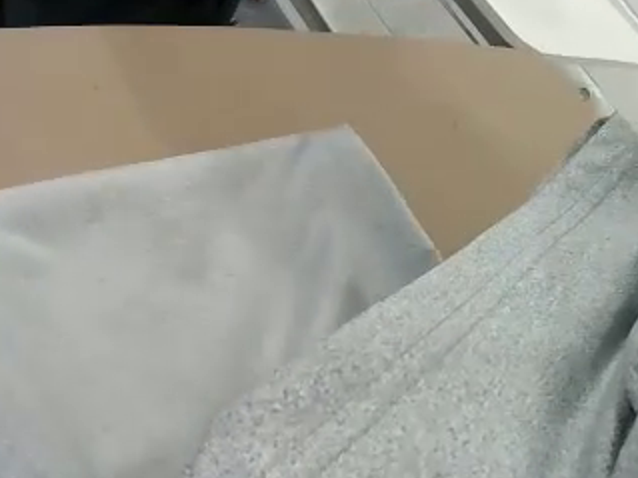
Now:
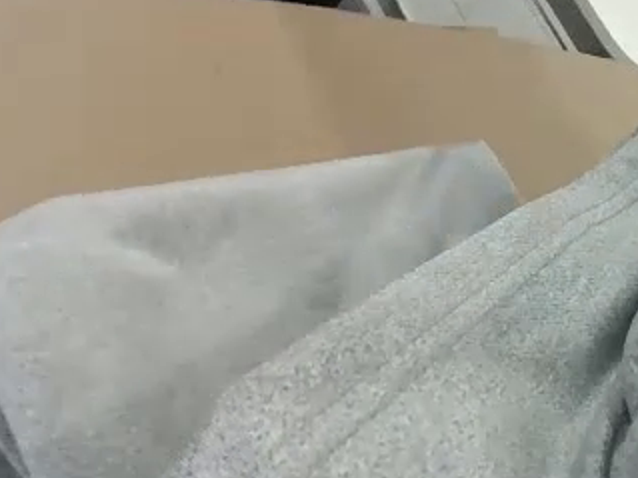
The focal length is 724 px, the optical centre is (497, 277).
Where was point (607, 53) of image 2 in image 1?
[506, 42]
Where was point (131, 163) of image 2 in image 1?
[13, 169]
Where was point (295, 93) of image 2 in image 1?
[162, 100]
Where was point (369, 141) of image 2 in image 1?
[234, 135]
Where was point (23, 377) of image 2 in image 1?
out of view
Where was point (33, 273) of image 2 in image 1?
out of view
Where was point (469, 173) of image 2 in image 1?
[337, 154]
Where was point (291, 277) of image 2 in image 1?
[157, 252]
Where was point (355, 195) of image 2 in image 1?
[219, 181]
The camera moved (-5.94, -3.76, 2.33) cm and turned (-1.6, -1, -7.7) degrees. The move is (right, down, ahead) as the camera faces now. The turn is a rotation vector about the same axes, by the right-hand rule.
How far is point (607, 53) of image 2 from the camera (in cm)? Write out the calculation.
In image 1: (506, 42)
Lens distortion: too large to triangulate
Estimated depth ≈ 78.3 cm
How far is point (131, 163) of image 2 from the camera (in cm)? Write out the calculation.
In image 1: (13, 169)
Lens distortion: too large to triangulate
Estimated depth ≈ 23.1 cm
